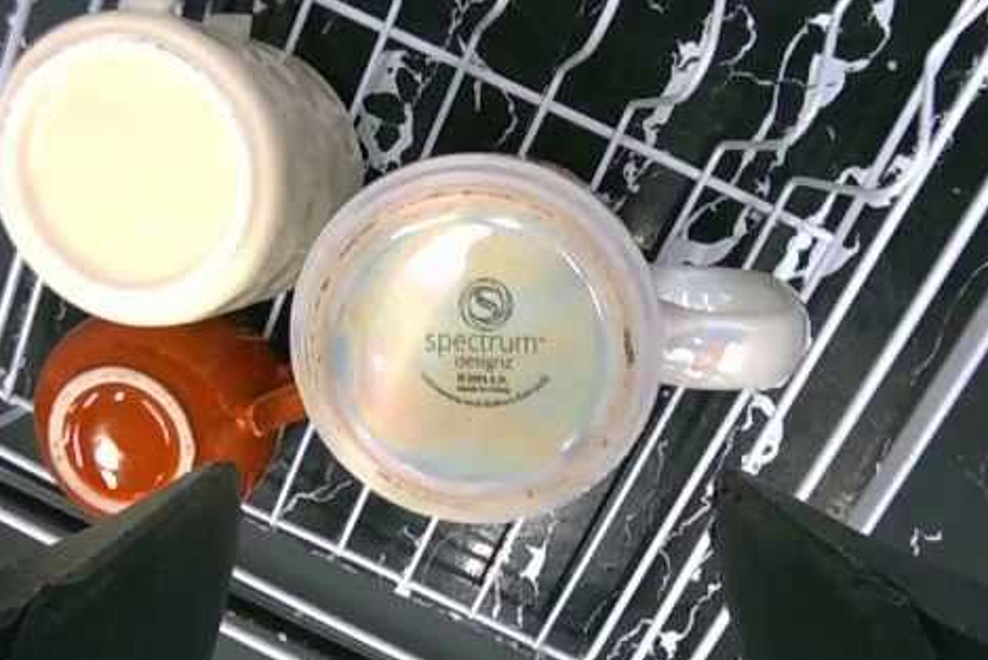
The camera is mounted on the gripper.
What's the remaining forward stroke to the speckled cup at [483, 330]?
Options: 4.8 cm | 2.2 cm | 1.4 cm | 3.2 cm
4.8 cm
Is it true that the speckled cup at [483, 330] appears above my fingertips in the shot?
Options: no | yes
yes
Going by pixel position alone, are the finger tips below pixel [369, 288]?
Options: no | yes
yes
